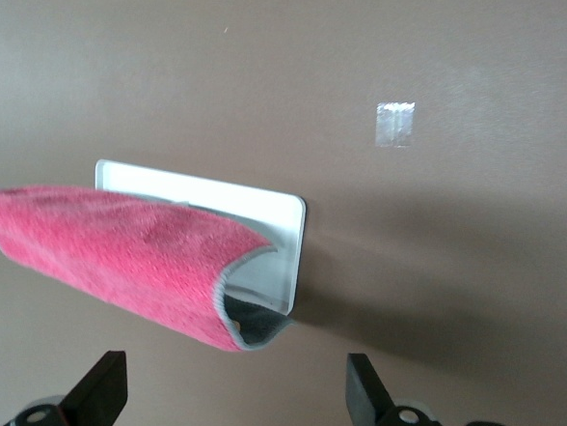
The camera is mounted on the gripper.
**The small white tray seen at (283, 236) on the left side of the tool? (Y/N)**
N

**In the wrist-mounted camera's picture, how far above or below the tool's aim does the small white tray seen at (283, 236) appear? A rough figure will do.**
up: 0.04 metres

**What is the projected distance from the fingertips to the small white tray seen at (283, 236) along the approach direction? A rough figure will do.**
0.14 metres

